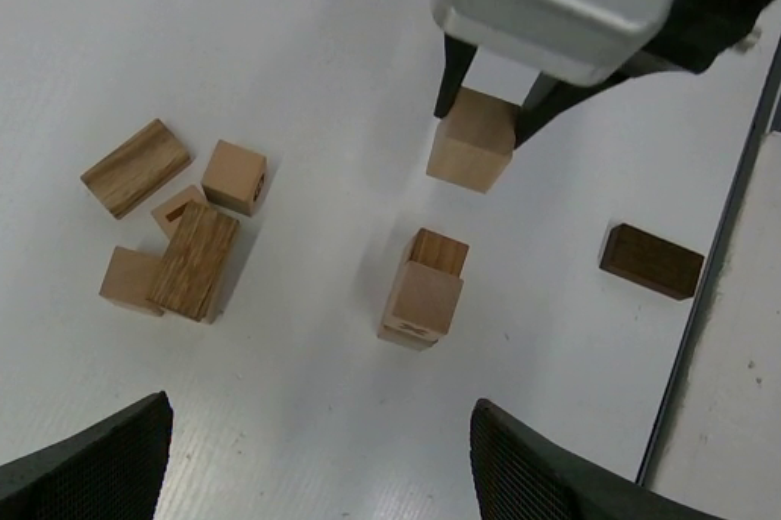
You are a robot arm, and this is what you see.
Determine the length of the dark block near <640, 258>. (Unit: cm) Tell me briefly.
The longest side of the dark block near <640, 258> is approximately 6.3 cm.

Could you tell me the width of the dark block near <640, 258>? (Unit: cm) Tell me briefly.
Edge to edge, the dark block near <640, 258> spans 3.3 cm.

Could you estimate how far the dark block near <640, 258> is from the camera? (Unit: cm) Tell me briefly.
The camera is separated from the dark block near <640, 258> by 37.5 cm.

